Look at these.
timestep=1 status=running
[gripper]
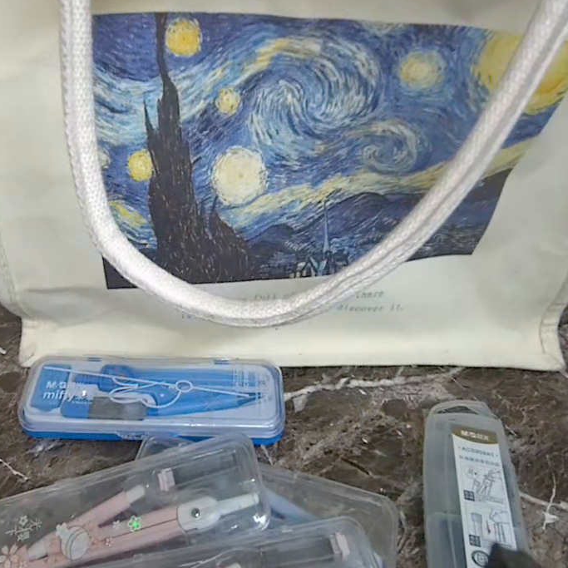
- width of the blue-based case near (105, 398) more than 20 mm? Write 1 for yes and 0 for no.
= 1
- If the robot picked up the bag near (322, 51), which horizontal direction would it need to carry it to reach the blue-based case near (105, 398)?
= left
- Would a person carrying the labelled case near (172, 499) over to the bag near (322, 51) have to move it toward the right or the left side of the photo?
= right
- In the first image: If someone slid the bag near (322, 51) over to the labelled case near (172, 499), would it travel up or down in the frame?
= down
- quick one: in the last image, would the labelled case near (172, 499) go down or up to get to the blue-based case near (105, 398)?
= up
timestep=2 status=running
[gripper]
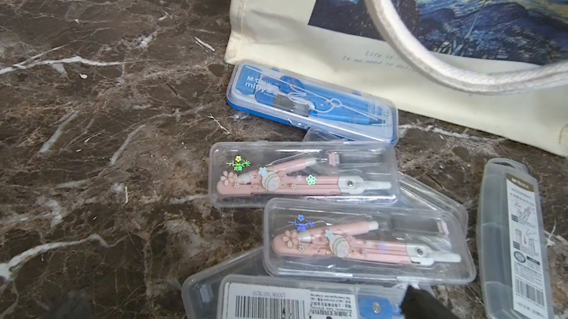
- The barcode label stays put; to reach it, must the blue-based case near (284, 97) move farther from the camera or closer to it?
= closer
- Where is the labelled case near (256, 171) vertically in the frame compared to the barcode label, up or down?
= up
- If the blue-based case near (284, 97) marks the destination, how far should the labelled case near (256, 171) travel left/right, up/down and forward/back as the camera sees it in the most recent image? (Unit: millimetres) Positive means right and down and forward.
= (27, -56, 53)
